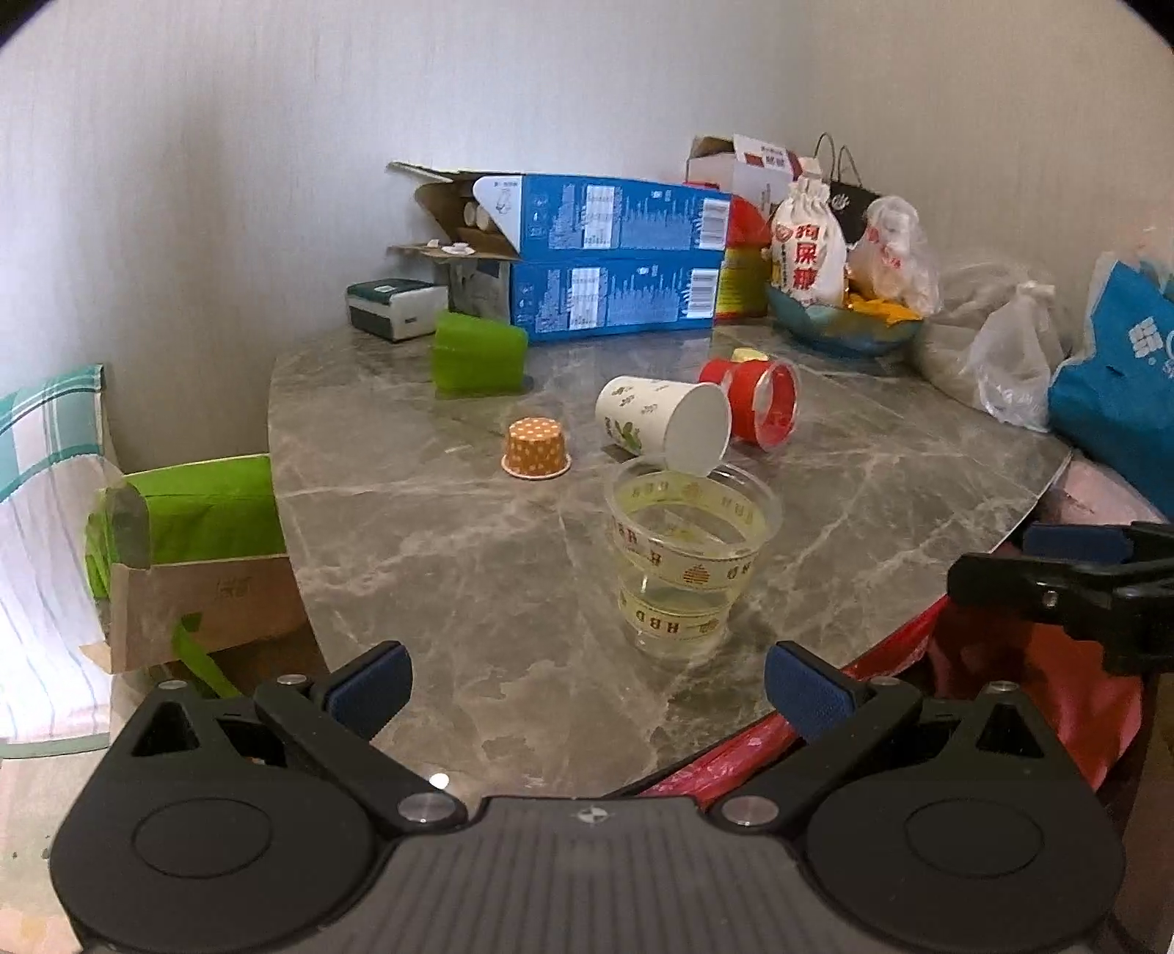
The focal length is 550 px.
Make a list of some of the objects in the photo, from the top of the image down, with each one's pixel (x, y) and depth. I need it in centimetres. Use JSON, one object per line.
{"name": "white candy bag", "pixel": [808, 247], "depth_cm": 61.3}
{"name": "blue cardboard box", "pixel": [552, 257], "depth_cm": 57.3}
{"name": "clear plastic bag", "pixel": [894, 260], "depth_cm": 59.2}
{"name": "small white green box", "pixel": [394, 309], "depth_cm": 61.6}
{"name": "blue bowl", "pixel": [839, 332], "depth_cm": 63.5}
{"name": "clear plastic bag", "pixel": [994, 346], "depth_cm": 55.8}
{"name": "green cup", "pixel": [472, 356], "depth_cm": 47.8}
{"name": "red cup", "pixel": [762, 395], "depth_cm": 39.6}
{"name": "white paper cup", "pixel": [686, 426], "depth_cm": 35.1}
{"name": "orange polka-dot baking cup", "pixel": [535, 448], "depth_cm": 36.7}
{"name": "brown cardboard box", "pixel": [238, 602], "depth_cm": 43.5}
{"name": "clear plastic cup", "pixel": [696, 607], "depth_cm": 22.6}

